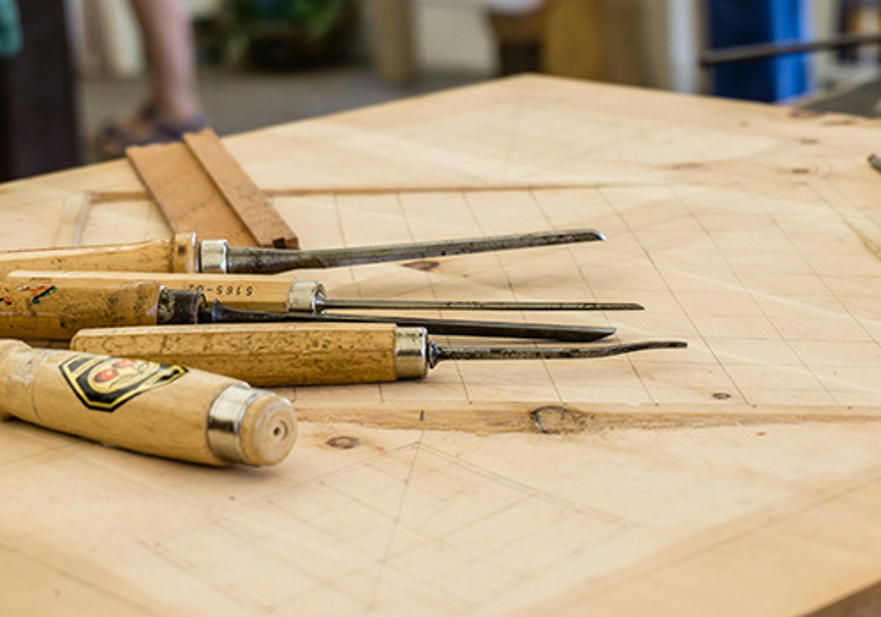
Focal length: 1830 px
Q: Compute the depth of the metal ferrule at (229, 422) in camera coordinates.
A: 59.2 cm or so.
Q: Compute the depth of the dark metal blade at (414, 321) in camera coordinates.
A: 69.7 cm or so.
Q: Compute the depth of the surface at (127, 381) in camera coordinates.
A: 62.0 cm or so.
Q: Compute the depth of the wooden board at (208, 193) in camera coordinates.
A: 91.0 cm or so.
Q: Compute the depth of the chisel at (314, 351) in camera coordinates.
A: 66.2 cm or so.
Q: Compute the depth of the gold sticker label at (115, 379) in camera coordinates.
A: 62.1 cm or so.
